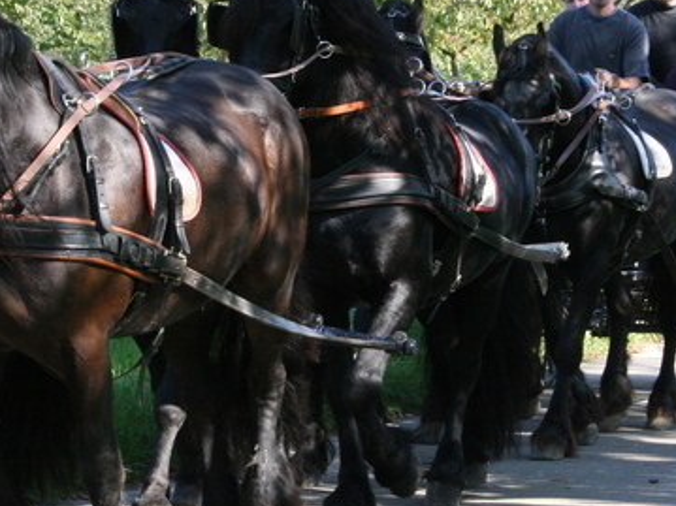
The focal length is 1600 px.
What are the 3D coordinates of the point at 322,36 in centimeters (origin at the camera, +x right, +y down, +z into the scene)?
(-6, -91, 674)

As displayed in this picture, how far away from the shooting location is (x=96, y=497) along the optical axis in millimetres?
5017

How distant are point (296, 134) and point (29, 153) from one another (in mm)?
1712

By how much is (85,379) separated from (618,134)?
4850 millimetres

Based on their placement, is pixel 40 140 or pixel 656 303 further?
pixel 656 303

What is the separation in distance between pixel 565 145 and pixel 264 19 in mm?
2855

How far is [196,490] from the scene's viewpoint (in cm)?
755

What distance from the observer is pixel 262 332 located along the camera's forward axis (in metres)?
6.09

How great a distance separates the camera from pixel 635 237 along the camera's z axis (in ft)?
30.0

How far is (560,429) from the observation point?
337 inches

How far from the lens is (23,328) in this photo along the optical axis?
4.74 meters

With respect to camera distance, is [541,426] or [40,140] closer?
[40,140]

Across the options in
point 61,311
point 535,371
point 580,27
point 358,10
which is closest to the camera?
point 61,311

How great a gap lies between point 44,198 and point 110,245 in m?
0.24

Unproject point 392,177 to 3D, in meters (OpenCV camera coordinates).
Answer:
(0.23, -0.32, 6.87)

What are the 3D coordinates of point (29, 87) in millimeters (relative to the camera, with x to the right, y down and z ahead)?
(-938, -503, 4835)

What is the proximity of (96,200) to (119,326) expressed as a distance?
51 cm

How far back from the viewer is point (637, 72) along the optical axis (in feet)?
33.4

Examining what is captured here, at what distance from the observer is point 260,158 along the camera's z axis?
19.4ft

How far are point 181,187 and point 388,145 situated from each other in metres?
1.86

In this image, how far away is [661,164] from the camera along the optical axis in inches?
363

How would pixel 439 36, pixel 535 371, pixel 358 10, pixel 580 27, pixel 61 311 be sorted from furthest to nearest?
pixel 439 36
pixel 580 27
pixel 535 371
pixel 358 10
pixel 61 311

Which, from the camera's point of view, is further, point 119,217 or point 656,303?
point 656,303
